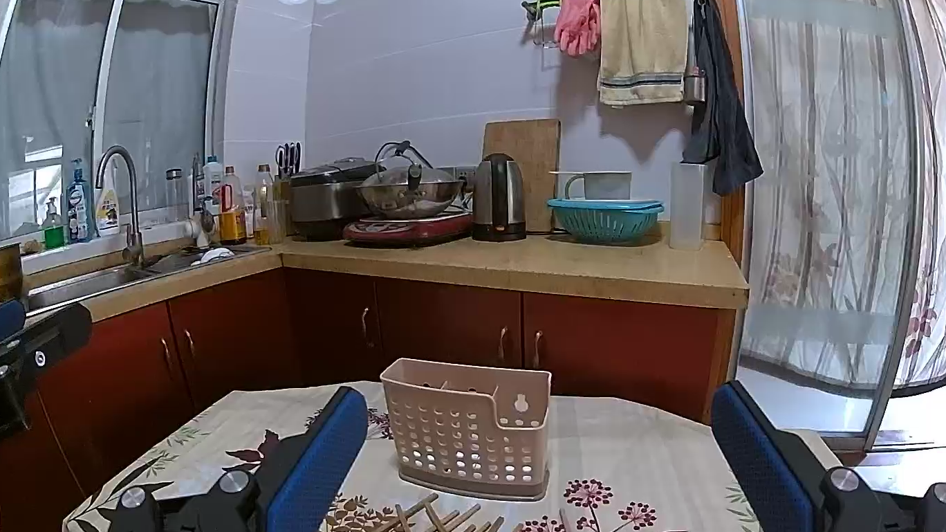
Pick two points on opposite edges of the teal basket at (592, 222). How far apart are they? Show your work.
Real span ~ 25.0 cm
Edge pixels: (558, 221), (655, 222)
Span in pixels = sqrt((655 - 558)**2 + (222 - 221)**2) = 97 px
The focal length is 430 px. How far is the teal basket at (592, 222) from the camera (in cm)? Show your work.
Depth = focal length * real span / span in pixels = 430 * 25.0 / 97 = 110.8 cm
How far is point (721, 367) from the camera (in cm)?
73.7
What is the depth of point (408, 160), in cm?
105.9
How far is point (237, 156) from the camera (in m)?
1.328
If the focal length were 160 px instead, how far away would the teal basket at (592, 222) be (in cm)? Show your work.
Depth = focal length * real span / span in pixels = 160 * 25.0 / 97 = 41.2 cm
